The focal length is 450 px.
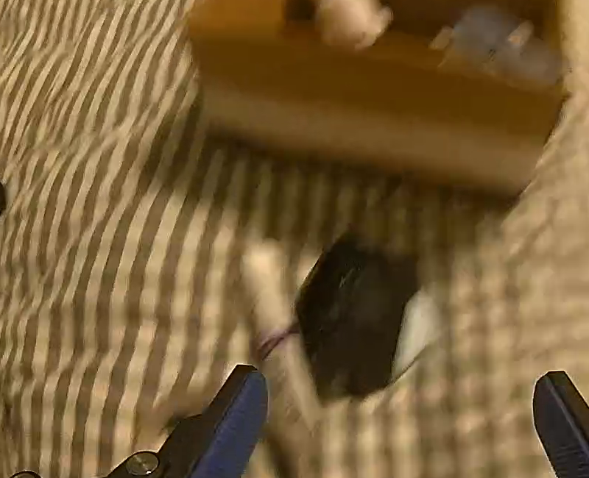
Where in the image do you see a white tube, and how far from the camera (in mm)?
(274, 297), 238 mm

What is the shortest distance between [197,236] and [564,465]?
9.10 inches

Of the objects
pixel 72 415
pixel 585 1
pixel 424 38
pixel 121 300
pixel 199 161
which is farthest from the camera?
pixel 585 1

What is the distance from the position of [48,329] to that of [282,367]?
6.13 inches

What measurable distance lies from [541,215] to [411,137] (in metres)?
0.10

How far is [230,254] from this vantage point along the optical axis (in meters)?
0.27

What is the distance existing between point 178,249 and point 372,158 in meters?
0.13

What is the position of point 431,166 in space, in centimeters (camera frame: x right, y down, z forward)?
(8.0, -4.4, 26.0)

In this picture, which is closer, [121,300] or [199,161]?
[121,300]

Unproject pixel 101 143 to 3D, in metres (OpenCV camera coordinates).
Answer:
(-0.151, -0.072, 0.322)

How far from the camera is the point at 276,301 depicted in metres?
0.24

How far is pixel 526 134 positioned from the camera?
211 millimetres

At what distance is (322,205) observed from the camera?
291mm

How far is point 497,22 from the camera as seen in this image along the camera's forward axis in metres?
0.19

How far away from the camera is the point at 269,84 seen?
24.7 centimetres

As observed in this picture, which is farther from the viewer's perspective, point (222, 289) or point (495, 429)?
point (222, 289)

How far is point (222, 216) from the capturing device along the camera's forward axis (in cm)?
28.0

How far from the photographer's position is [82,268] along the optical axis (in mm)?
262

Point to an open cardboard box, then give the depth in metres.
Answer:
(372, 92), 0.225 metres
